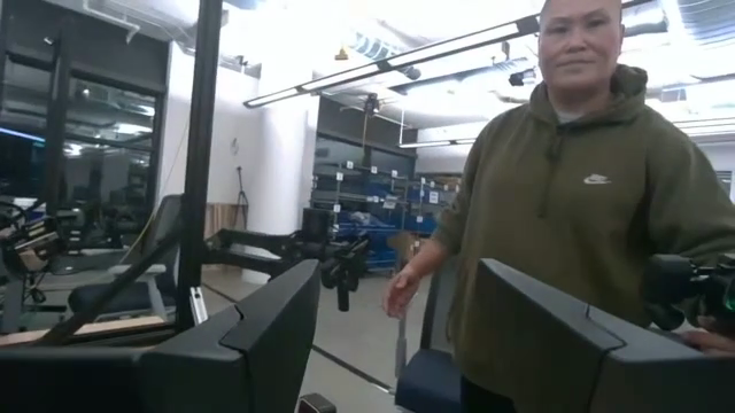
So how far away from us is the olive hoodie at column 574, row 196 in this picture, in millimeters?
625 mm
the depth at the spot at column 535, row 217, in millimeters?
666 mm
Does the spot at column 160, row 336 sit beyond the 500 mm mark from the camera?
Yes
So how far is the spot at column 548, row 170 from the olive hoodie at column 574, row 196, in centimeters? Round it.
7 cm
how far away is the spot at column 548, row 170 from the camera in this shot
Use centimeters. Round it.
66 cm
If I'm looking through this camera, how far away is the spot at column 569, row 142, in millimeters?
657 mm
